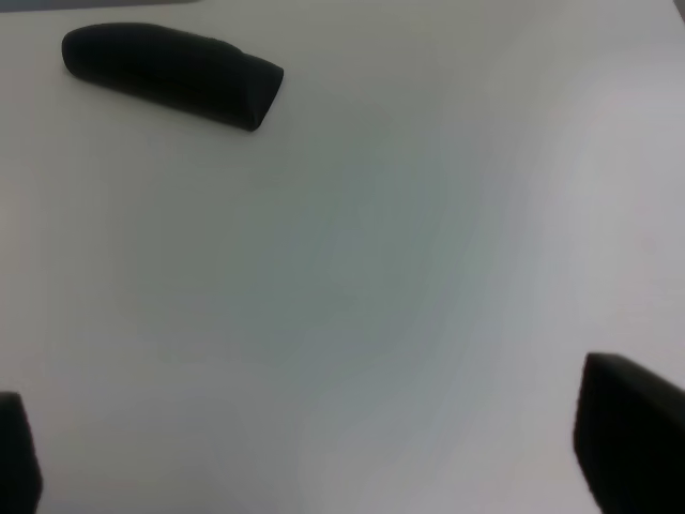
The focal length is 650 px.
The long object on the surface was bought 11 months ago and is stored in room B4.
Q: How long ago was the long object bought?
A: 11 months ago
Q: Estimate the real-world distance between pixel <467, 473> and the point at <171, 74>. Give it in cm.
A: 24.7 centimetres
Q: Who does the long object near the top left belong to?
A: I can't tell from the photo who owns it.
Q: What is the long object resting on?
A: It is resting on a smooth, whitish surface.
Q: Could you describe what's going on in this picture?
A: A long black object with one rounded end and one slanted end lies near the top left of a smooth, pale surface. The rest of the surface is mostly bare, and the dark tips of what look like gripper fingers show at the bottom corners.
